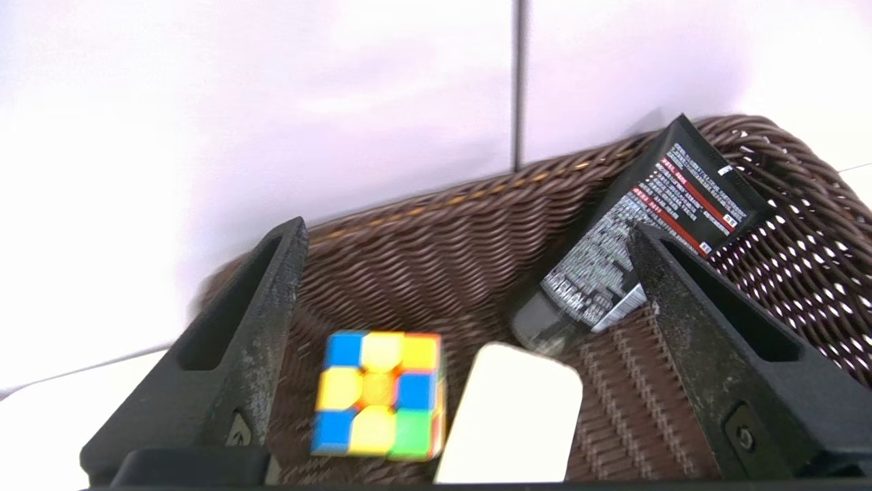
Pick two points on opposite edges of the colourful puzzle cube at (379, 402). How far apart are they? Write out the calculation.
Actual size ≈ 5.7 cm
Edge pixels: (377, 455), (383, 332)
Size in the image = √((383 - 377)² + (455 - 332)²) = 123 px
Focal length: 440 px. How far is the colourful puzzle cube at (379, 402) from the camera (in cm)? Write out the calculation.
Distance = focal length × actual size / size in the image = 440 × 5.7 / 123 = 20.4 cm
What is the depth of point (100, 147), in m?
0.151
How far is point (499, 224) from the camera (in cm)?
22.8
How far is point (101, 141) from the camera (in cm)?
14.9
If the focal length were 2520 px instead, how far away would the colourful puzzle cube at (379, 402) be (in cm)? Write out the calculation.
Distance = focal length × actual size / size in the image = 2520 × 5.7 / 123 = 116.8 cm
